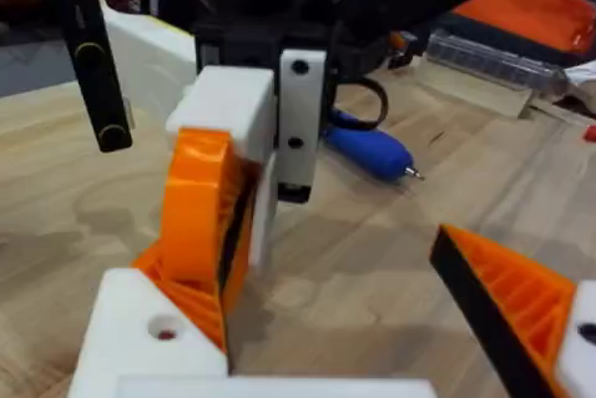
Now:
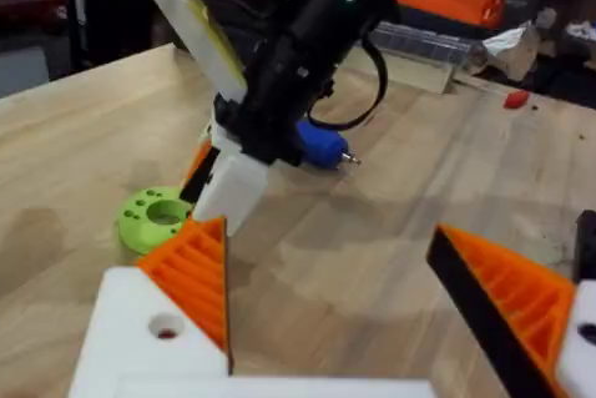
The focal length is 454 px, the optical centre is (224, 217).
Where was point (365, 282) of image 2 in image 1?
[418, 298]
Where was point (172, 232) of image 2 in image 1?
hidden
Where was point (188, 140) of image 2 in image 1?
hidden
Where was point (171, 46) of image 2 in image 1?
hidden
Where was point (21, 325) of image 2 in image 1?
[81, 292]
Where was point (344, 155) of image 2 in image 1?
[408, 169]
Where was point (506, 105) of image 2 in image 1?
[586, 137]
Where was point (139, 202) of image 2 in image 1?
hidden
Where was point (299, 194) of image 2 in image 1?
[357, 202]
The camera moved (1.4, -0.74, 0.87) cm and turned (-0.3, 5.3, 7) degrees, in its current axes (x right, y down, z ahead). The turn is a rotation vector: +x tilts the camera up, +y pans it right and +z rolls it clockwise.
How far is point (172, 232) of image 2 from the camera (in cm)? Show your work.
Match in image 1: hidden, so can't triangulate
Estimated depth: about 41.2 cm
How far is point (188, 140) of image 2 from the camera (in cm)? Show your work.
Match in image 1: hidden, so can't triangulate
Estimated depth: about 58.3 cm
